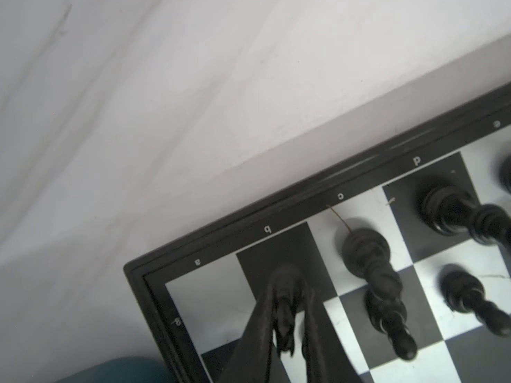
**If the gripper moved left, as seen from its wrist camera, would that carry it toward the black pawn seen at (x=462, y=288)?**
no

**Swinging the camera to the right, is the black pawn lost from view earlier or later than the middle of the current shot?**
later

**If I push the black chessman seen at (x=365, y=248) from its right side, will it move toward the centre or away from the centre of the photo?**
toward the centre

